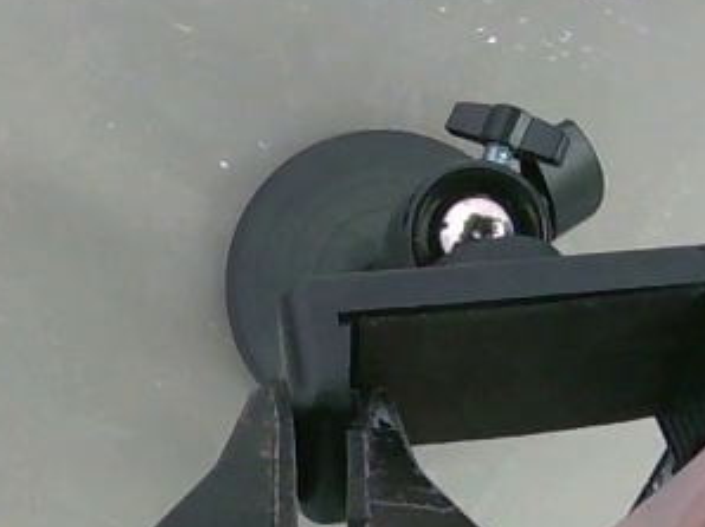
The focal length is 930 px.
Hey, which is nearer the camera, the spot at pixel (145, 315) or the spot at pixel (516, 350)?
spot at pixel (516, 350)
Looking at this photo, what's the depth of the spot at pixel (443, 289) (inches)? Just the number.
5.4
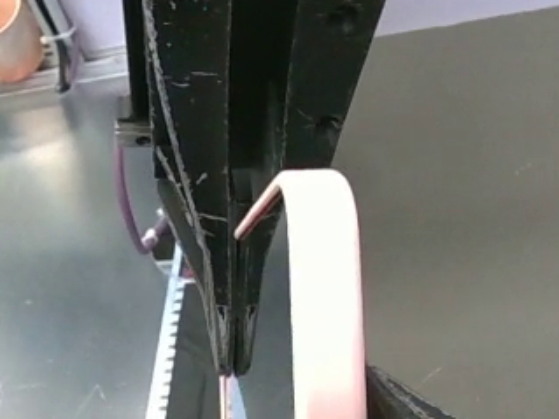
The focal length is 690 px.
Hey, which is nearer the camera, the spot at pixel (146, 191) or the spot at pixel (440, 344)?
spot at pixel (440, 344)
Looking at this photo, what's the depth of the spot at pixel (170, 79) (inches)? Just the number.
7.3
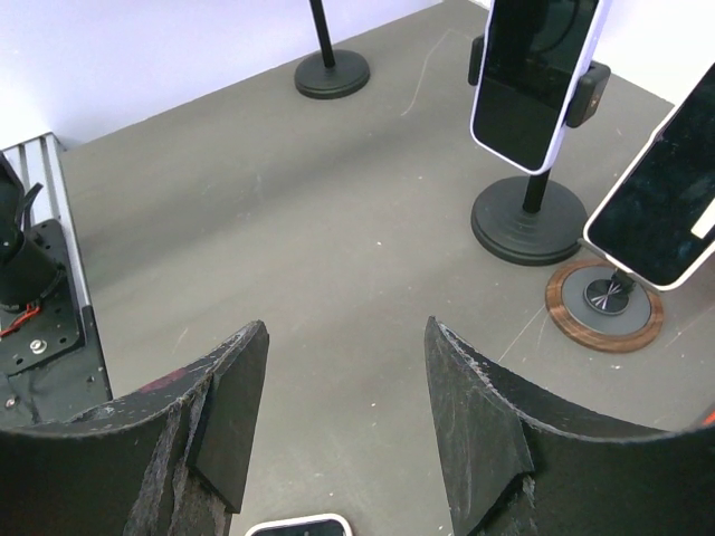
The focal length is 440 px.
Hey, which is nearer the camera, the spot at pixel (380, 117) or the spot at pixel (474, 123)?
spot at pixel (474, 123)
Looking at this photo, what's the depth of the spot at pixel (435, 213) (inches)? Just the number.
18.4
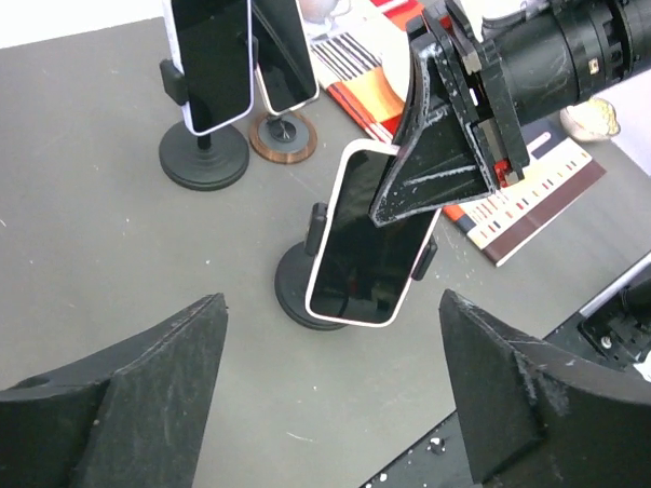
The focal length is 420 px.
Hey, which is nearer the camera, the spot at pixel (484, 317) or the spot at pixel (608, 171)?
spot at pixel (484, 317)
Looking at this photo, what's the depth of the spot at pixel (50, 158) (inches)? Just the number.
20.1
